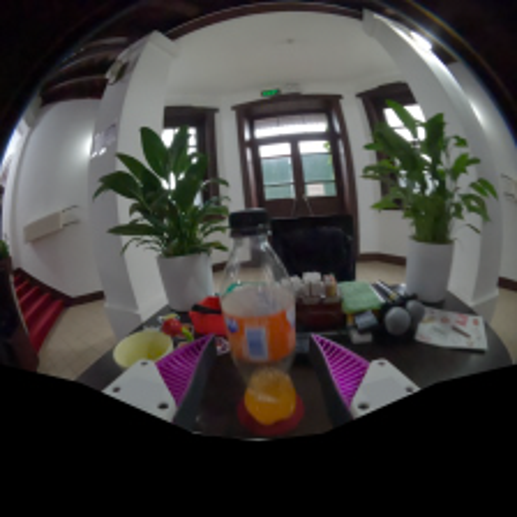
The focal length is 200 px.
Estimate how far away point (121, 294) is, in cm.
111.1
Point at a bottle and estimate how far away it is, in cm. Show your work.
Position in the image: (257, 294)
Opposite edges: (227, 323), (293, 309)
Size in pixels = √((293 - 227)² + (323 - 309)²) = 67 px
Real size ≈ 5.1 cm
Depth = focal length · real size / size in pixels = 200 · 5.1 / 67 = 15.2 cm
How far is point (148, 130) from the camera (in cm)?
39.0
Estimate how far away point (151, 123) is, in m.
1.109
